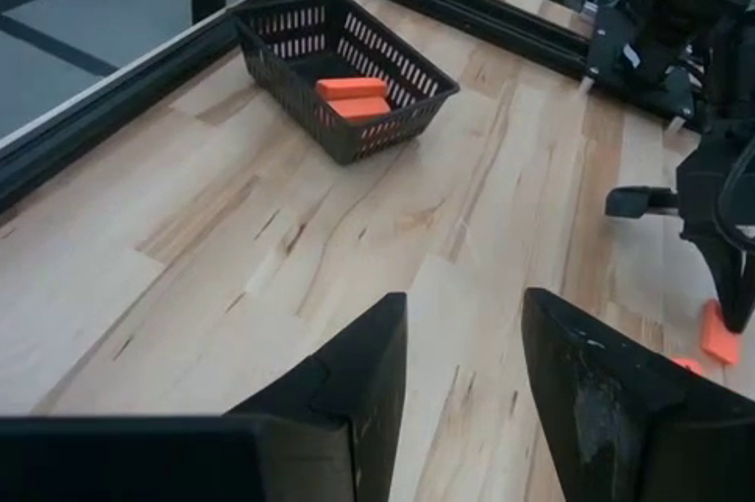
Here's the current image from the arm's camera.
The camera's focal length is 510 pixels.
Seen from the camera, to align the gripper with the orange eraser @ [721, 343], should I move the orange eraser right or left? -> left
If the centre marker had to be moved to sit on the orange eraser, should the marker go right or left? -> right
